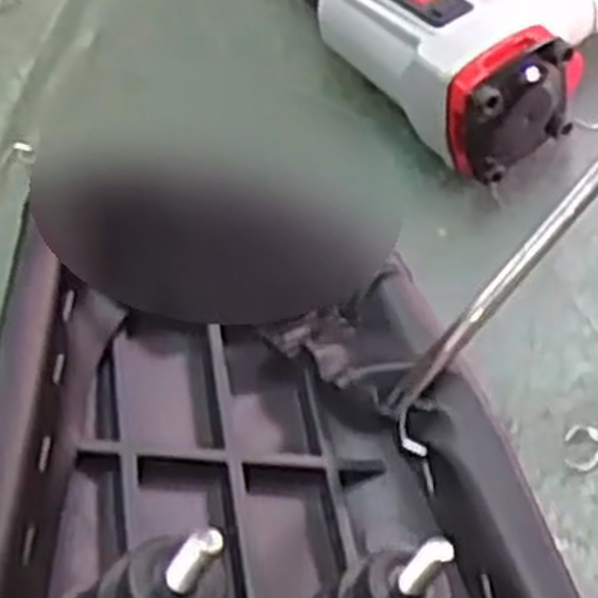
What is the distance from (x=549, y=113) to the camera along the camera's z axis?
34.1cm

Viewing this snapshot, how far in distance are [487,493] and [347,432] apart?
41mm

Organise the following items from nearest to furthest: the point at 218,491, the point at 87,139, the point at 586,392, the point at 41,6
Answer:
1. the point at 218,491
2. the point at 586,392
3. the point at 87,139
4. the point at 41,6

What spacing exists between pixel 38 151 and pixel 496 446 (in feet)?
0.679

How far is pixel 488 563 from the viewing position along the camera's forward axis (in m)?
0.250

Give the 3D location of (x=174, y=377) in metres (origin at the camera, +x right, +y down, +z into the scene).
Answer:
(-0.029, 0.018, 0.271)

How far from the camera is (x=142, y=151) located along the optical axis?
1.265ft

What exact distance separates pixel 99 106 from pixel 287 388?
6.48 inches

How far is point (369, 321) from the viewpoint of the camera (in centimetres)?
29.1

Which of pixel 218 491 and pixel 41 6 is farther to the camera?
pixel 41 6

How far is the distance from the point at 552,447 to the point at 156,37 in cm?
22.1

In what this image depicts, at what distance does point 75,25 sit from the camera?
1.399 ft

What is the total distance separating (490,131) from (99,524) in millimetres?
166

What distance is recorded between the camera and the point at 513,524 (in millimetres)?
252

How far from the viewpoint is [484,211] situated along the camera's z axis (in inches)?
13.75

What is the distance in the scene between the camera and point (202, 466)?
25.4 cm

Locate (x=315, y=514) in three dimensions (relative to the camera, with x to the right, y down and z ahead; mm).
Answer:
(4, 49, 261)

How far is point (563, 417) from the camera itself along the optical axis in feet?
1.005

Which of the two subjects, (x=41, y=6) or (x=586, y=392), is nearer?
(x=586, y=392)

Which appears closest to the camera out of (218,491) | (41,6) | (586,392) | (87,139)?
(218,491)

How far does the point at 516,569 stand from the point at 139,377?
0.319 feet

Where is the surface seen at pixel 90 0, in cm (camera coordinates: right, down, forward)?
(-8.3, -11.9, 43.5)
